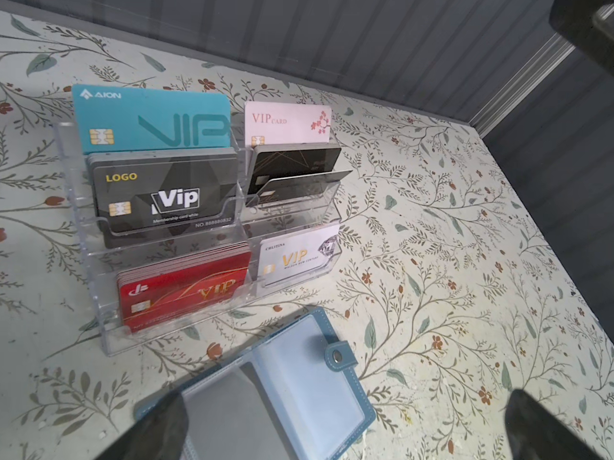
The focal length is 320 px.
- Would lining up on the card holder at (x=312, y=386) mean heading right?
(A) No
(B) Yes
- A
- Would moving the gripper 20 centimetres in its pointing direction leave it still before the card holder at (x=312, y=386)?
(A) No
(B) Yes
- A
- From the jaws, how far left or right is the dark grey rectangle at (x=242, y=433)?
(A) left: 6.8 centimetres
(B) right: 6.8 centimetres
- A
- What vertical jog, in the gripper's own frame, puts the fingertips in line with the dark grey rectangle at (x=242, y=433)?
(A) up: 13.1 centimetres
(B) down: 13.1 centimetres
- B
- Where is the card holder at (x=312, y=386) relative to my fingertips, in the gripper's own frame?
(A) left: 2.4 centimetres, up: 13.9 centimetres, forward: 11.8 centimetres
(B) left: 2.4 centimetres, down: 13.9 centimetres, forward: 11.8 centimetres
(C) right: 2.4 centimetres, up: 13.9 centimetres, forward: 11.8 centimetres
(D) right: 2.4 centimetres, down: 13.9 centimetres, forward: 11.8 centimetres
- B
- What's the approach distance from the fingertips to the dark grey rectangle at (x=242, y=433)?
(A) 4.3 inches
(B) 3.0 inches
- B
